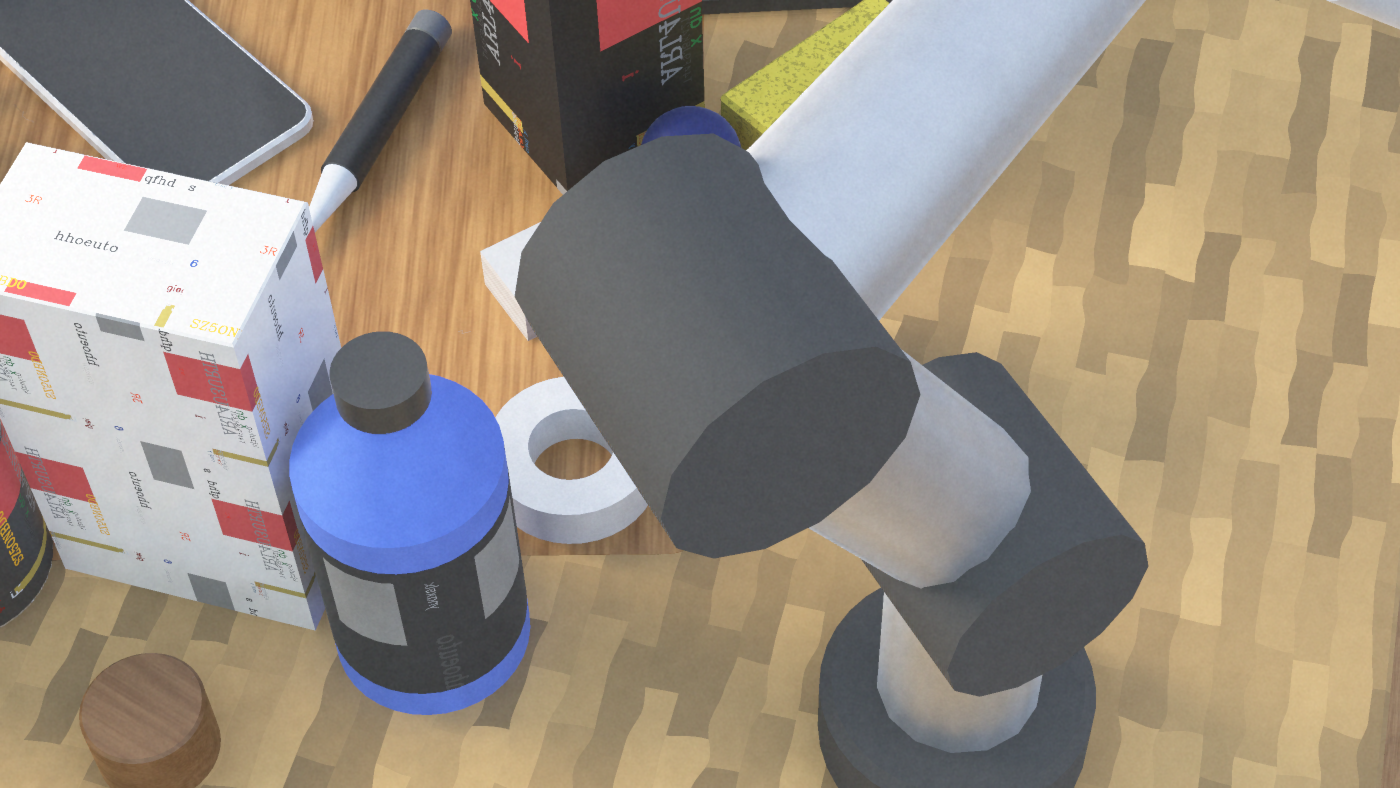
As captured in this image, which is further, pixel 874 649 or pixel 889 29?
pixel 874 649

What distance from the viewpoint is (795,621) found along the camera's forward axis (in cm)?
86.2

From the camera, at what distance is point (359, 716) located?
843 mm

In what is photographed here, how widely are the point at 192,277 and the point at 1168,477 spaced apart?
36.9 cm

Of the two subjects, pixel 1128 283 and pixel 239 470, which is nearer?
pixel 239 470

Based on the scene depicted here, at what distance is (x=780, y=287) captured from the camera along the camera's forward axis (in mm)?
555

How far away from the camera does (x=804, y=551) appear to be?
880 mm

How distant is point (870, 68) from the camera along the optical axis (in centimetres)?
62.9

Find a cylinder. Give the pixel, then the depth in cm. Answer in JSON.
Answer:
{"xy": [150, 723], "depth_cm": 80.8}

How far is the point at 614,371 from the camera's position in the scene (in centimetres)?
56.2

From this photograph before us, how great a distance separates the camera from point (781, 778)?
0.82 meters

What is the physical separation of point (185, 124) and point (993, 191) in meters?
0.34

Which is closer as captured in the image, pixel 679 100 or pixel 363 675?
pixel 363 675

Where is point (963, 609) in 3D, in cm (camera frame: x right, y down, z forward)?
(7.5, 6.1, 68.8)

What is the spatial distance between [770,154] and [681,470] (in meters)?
0.10

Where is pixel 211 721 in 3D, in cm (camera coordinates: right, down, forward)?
(-16.6, 11.2, 82.2)

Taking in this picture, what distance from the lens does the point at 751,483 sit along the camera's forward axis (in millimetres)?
568

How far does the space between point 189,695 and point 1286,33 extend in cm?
54.0
